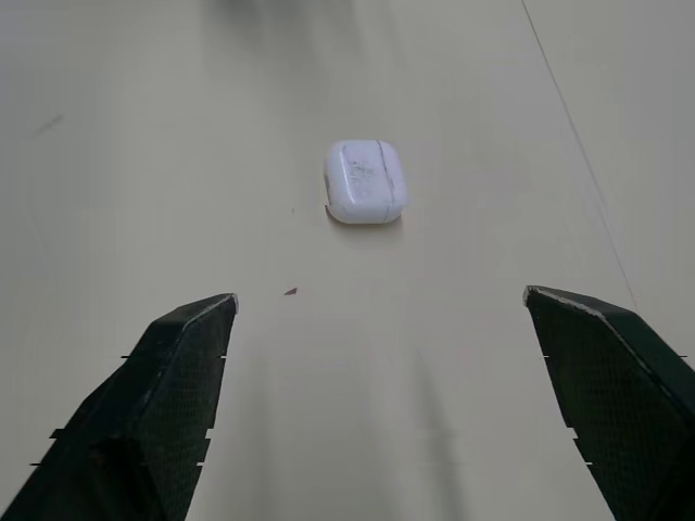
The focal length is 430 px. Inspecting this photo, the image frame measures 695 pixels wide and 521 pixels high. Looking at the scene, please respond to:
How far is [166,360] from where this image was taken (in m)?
0.067

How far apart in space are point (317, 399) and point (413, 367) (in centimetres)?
5.0

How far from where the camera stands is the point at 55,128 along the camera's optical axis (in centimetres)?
20.8

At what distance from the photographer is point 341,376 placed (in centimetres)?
19.6

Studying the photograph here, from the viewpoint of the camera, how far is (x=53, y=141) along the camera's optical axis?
205mm

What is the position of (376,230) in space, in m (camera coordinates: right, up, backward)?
(0.015, 0.018, -0.232)

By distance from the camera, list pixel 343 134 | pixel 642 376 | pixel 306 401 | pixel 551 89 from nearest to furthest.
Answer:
pixel 642 376
pixel 306 401
pixel 343 134
pixel 551 89

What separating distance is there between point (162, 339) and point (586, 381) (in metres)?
0.077

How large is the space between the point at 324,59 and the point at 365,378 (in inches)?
7.99

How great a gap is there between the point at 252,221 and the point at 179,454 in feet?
0.514

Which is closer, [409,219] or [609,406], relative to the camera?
[609,406]

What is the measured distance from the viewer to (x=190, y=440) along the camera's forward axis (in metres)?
0.074

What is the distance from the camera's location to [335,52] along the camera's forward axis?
11.01 inches

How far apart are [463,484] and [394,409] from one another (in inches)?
1.77

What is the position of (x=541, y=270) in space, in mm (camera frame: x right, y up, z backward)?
(115, -5, -252)

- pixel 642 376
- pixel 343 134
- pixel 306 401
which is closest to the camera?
pixel 642 376

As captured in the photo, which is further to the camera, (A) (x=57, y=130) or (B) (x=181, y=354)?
(A) (x=57, y=130)

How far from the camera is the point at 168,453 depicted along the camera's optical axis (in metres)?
0.066

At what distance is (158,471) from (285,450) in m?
0.123

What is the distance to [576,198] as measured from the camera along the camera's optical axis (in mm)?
290

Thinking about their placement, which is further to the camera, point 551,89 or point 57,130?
point 551,89

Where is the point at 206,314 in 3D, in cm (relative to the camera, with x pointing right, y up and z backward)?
(-2.8, -1.0, -8.5)

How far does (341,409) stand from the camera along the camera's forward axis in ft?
0.625
